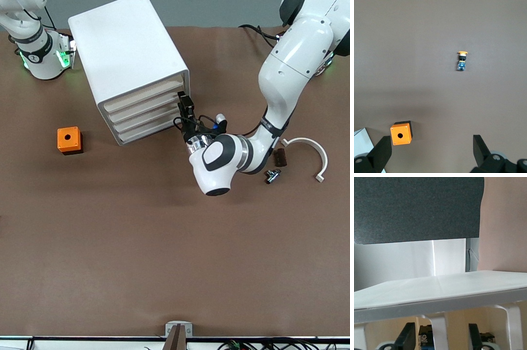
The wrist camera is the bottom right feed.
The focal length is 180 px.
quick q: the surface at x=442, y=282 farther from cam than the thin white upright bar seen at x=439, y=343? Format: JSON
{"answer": true}
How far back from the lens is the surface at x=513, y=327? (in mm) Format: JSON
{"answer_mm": 157}
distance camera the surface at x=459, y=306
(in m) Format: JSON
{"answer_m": 0.144}
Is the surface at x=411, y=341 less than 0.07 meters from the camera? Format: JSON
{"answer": false}
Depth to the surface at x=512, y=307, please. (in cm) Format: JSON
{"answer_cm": 15.7}
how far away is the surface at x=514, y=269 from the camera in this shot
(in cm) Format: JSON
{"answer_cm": 35.6}
